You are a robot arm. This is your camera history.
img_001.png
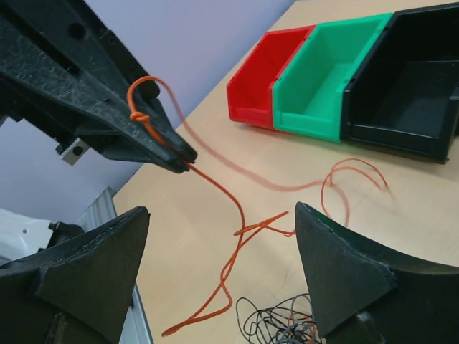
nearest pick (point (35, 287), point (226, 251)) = point (35, 287)
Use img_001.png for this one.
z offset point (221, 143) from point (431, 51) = 0.20 meters
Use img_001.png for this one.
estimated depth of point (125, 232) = 0.11 meters
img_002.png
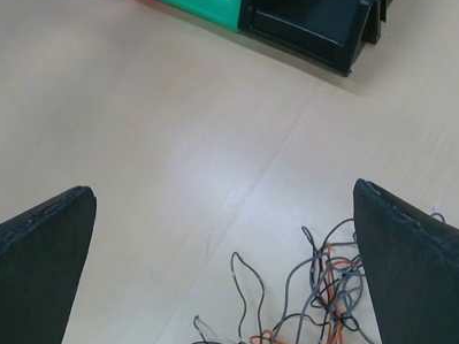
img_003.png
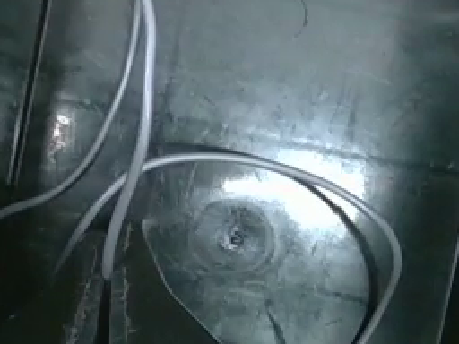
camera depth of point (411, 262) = 0.17 meters
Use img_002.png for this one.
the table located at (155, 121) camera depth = 0.46 meters
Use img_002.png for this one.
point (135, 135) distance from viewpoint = 0.46 meters
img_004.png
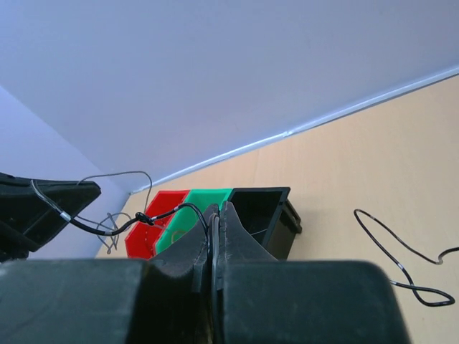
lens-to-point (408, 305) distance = 0.32 meters
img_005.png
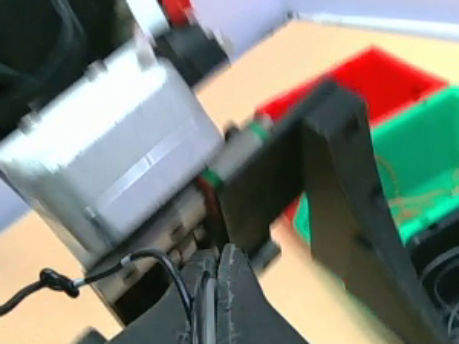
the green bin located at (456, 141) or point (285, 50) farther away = point (285, 50)
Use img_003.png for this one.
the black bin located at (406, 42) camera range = 0.17 meters
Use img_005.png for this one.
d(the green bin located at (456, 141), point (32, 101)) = 0.40 meters
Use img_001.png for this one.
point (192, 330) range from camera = 0.37 meters
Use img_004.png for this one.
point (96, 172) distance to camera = 0.94 meters
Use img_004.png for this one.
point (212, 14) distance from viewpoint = 0.56 meters
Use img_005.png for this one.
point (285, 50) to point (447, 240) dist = 0.49 meters
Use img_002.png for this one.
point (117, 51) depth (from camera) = 0.50 meters
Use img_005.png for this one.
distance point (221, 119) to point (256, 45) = 0.19 meters
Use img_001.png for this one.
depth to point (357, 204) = 0.34 meters
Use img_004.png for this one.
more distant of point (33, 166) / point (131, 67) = point (33, 166)
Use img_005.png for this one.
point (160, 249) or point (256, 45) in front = point (160, 249)
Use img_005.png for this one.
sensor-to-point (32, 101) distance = 0.23 meters
